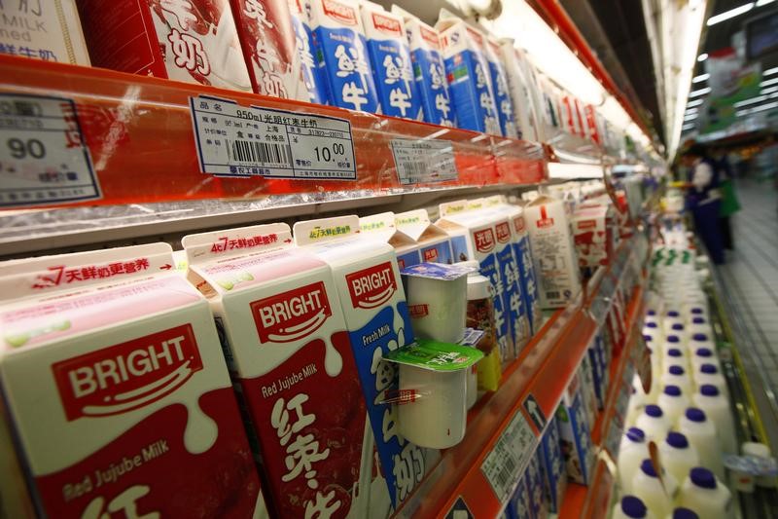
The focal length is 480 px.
The surface at (x=368, y=183) sits 39.7 cm from the camera.
The camera sees the bright milk carton located at (x=372, y=342) at a depth of 36.5 cm.
Checking the surface at (x=153, y=267) against the surface at (x=132, y=322), the farther from the camera turns out to be the surface at (x=153, y=267).
The distance from the camera to the surface at (x=8, y=446) is 24.0 cm.
